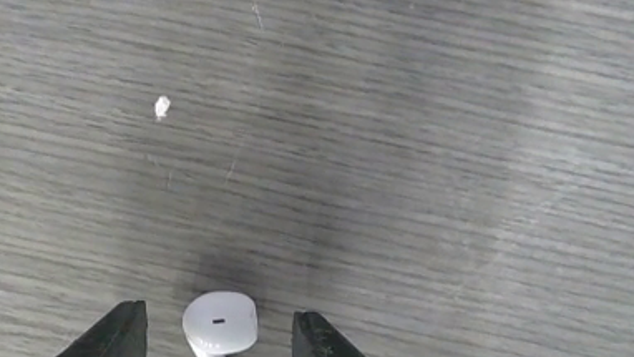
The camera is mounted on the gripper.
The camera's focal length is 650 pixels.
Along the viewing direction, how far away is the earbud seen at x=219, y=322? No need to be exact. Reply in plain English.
The depth of the earbud seen at x=219, y=322 is 15 centimetres.
